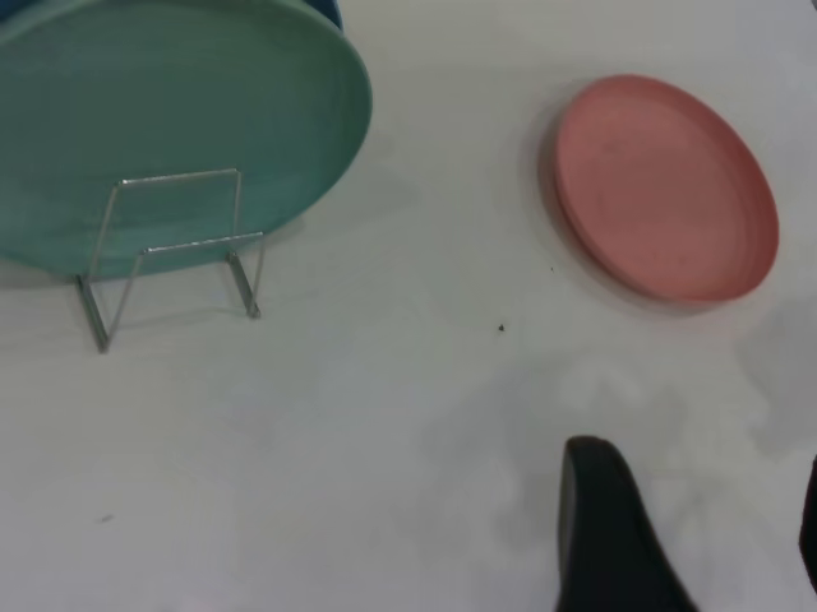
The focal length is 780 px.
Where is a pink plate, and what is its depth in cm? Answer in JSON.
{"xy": [668, 200], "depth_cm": 48.4}
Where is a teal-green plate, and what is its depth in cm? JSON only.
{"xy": [120, 89], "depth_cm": 25.9}
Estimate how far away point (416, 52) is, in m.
0.477
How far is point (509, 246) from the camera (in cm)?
43.5
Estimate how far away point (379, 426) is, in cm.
36.7
